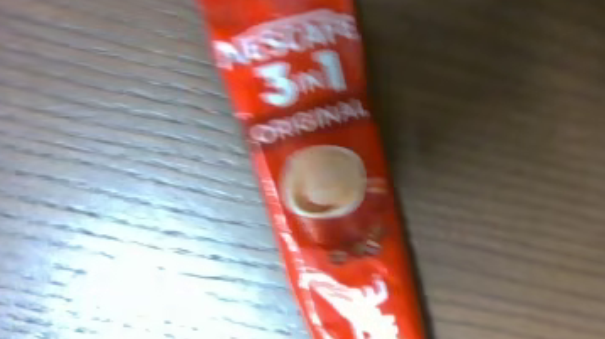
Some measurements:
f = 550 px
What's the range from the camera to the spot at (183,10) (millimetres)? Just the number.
132
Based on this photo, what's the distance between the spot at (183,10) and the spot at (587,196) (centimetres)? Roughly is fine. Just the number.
11
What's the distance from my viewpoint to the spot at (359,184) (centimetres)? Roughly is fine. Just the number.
13
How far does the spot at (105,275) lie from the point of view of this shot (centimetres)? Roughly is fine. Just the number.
14
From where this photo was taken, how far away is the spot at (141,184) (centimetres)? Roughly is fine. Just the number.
14
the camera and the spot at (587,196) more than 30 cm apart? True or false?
false
